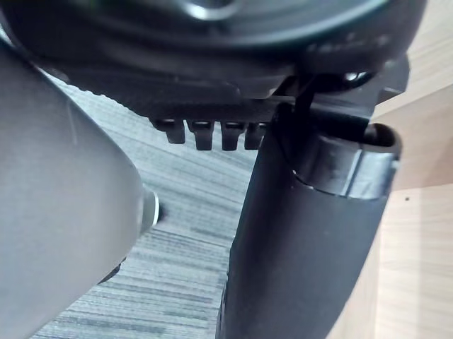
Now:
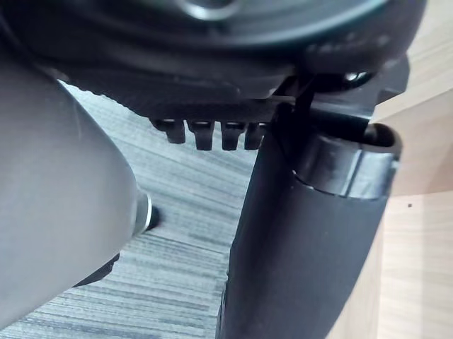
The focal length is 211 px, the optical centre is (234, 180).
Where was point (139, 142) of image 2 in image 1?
[140, 136]
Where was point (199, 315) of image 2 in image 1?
[203, 307]
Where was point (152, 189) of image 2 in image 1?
[154, 184]
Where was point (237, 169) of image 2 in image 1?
[238, 164]
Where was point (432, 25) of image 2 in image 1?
[436, 20]
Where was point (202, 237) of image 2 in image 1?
[205, 231]
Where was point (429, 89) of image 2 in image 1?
[431, 83]
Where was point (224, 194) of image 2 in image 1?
[226, 189]
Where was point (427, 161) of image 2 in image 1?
[427, 155]
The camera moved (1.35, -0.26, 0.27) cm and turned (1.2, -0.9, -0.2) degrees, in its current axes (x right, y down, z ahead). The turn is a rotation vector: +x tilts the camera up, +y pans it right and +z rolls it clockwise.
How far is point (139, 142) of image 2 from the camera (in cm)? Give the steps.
Match in image 1: (140, 136)
Lens distortion: small
With the camera's turn undone = (140, 136) rotated by (-1.2, 0.9, 0.2) degrees = (144, 141)
Disparity in x = 144 − 139 = 5 px, too small to triangulate
Depth ≈ 50.7 cm
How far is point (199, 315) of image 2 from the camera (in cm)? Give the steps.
Match in image 1: (203, 307)
Lens distortion: small
With the camera's turn undone = (203, 307) rotated by (-1.2, 0.9, 0.2) degrees = (206, 313)
Disparity in x = 206 − 199 = 7 px, too small to triangulate
Depth ≈ 48.7 cm
